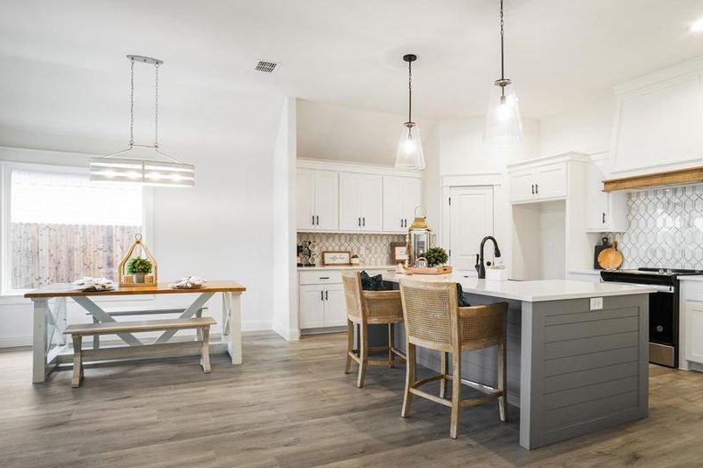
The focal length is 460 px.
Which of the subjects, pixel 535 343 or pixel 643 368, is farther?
pixel 643 368

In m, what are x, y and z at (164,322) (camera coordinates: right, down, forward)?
(-1.70, 0.81, 4.21)

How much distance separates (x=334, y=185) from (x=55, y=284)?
3.45 m

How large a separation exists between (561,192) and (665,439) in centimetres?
325

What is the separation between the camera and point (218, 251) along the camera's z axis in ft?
19.7

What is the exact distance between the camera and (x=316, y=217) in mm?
6166

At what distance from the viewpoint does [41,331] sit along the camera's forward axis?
12.6 feet

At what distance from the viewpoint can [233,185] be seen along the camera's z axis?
20.0 feet

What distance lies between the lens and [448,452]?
2.43 m

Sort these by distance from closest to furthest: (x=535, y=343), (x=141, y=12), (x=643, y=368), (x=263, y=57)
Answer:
(x=535, y=343) → (x=643, y=368) → (x=141, y=12) → (x=263, y=57)

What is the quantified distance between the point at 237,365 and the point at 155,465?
199 cm

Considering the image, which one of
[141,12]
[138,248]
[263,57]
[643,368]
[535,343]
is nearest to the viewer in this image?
[535,343]

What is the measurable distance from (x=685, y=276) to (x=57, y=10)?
18.3ft

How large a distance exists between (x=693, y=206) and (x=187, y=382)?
5067mm

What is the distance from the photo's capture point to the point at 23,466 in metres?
2.34

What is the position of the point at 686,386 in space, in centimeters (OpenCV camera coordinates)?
(266, 121, 358)

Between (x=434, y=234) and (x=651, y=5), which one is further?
(x=434, y=234)

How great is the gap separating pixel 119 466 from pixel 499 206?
5167 mm

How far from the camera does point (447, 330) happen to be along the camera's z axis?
2667mm

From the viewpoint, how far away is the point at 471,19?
140 inches

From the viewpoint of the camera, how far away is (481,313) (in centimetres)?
269

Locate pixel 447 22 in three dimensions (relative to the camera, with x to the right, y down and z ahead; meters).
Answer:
(0.75, -1.66, 3.60)

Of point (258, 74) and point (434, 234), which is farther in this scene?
point (434, 234)
